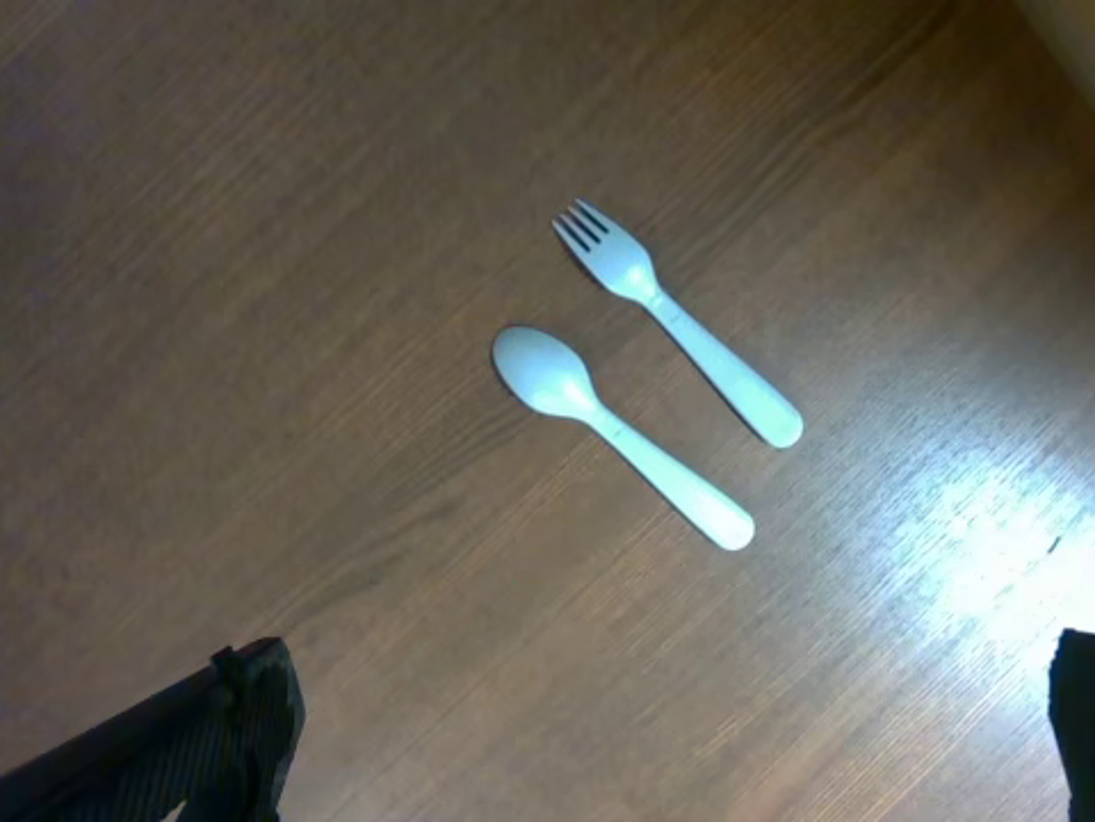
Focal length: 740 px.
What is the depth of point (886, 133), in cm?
37.0
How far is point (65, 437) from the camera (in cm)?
34.0
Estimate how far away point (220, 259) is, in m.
0.340
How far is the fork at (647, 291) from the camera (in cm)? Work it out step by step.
Real size: about 15.9 cm
Opposite edges: (567, 211), (794, 439)
Size in pixels = sqrt((794 - 567)^2 + (439 - 211)^2) = 322 px
Depth = focal length * real size / size in pixels = 740 * 15.9 / 322 = 36.5 cm
